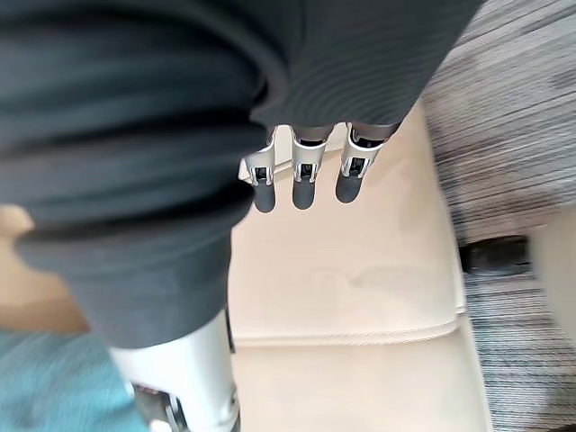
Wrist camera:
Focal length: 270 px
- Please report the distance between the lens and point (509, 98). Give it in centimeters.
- 49.9 cm
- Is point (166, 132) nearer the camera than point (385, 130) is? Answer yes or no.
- Yes
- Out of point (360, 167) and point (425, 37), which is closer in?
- Point (425, 37)
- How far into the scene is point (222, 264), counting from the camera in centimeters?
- 7.1 cm
